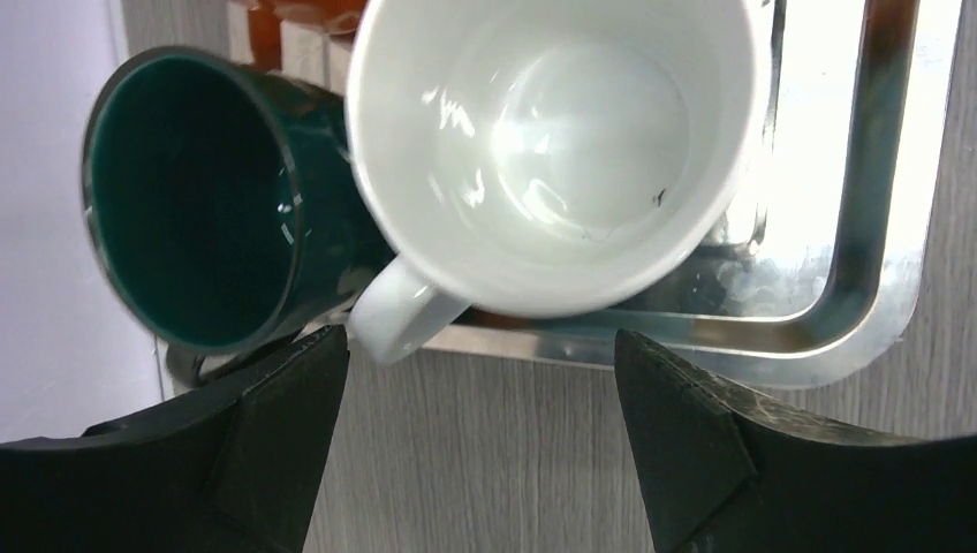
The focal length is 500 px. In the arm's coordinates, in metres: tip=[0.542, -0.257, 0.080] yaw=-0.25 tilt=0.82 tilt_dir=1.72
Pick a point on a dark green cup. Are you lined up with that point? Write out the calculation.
Dark green cup: pixel (239, 242)
Going straight down, the gripper lands at: (535, 306)
Gap right in the image ≈ -0.103 m
Gap up in the image ≈ 0.027 m
Image right, in the arm's axes = (cos(yaw), sin(yaw)) = (cos(-0.25), sin(-0.25)) = (0.969, -0.247)
Image up, in the arm's axes = (-sin(yaw), cos(yaw)) = (0.247, 0.969)
Move = gap right × image right + gap up × image up = -0.103 × (0.969, -0.247) + 0.027 × (0.247, 0.969) = (-0.093, 0.052) m
New position = tip + move = (0.542, -0.257) + (-0.093, 0.052) = (0.449, -0.205) m
Length of the move = √((-0.093)² + 0.052²) = 0.107 m
Lined up (within 0.02 m)? 0.107 ≥ 0.02, so no
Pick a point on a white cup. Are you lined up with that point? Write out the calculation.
White cup: pixel (554, 118)
Going straight down, the gripper lands at: (535, 306)
Gap right in the image ≈ 0.012 m
Gap up in the image ≈ 0.070 m
Image right, in the arm's axes = (cos(yaw), sin(yaw)) = (cos(-0.25), sin(-0.25)) = (0.969, -0.247)
Image up, in the arm's axes = (-sin(yaw), cos(yaw)) = (0.247, 0.969)
Move = gap right × image right + gap up × image up = 0.012 × (0.969, -0.247) + 0.070 × (0.247, 0.969) = (0.029, 0.065) m
New position = tip + move = (0.542, -0.257) + (0.029, 0.065) = (0.571, -0.192) m
Length of the move = √(0.029² + 0.065²) = 0.071 m
Lined up (within 0.02 m)? 0.071 ≥ 0.02, so no
